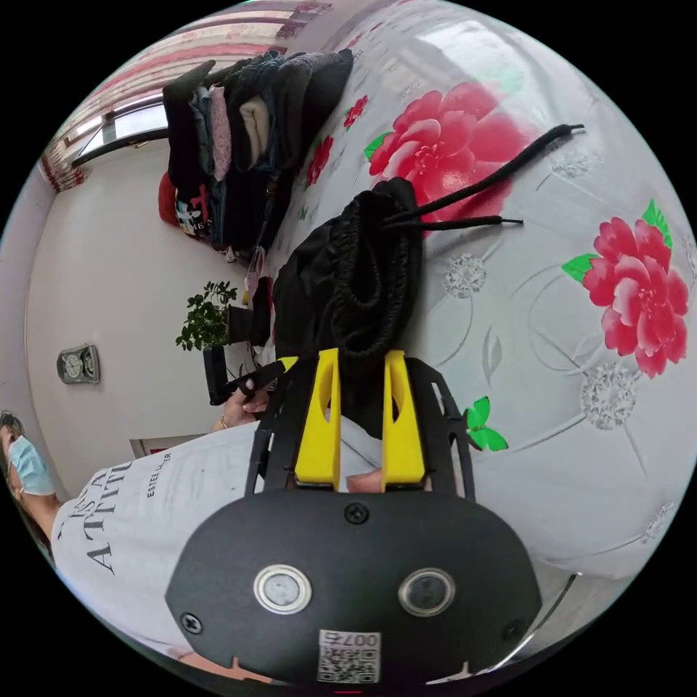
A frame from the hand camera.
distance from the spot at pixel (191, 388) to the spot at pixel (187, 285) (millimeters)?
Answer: 622 mm
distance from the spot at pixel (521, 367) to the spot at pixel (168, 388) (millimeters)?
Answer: 1454 mm
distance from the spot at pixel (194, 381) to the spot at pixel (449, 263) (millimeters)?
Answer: 1385 mm
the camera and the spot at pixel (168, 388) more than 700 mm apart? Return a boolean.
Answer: True
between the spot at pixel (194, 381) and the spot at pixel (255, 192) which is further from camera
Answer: The spot at pixel (194, 381)
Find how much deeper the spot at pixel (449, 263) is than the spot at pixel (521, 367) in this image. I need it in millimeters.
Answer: 31 mm
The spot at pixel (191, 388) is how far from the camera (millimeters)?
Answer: 1017 mm
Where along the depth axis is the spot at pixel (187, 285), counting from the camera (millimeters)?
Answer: 960 mm
